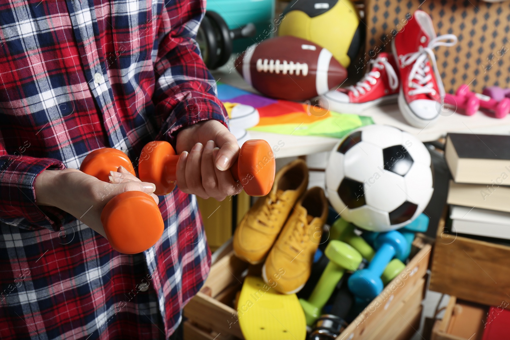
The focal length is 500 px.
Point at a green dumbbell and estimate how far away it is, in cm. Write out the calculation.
Position in the image: (330, 277)
Edge pixels: (306, 324), (348, 244)
Size in the image = √((348 − 306)² + (324 − 244)²) = 90 px
Real size ≈ 19.1 cm
Depth = focal length × real size ÷ size in the image = 500 × 19.1 ÷ 90 = 106.1 cm
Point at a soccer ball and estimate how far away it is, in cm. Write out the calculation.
Position in the image: (379, 178)
Edge pixels: (326, 175), (432, 181)
Size in the image = √((432 − 326)² + (181 − 175)²) = 106 px
Real size ≈ 20.9 cm
Depth = focal length × real size ÷ size in the image = 500 × 20.9 ÷ 106 = 98.6 cm
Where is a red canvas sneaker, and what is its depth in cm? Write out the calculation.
Position in the image: (420, 69)
Edge pixels: (419, 10), (420, 127)
Size in the image = √((420 − 419)² + (127 − 10)²) = 117 px
Real size ≈ 25.9 cm
Depth = focal length × real size ÷ size in the image = 500 × 25.9 ÷ 117 = 110.7 cm
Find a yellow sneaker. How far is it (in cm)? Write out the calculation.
Position in the image: (270, 213)
Edge pixels: (241, 258), (304, 161)
Size in the image = √((304 − 241)² + (258 − 161)²) = 116 px
Real size ≈ 25.4 cm
Depth = focal length × real size ÷ size in the image = 500 × 25.4 ÷ 116 = 109.5 cm
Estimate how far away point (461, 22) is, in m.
1.17
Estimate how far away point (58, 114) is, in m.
0.69
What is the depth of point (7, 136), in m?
0.69
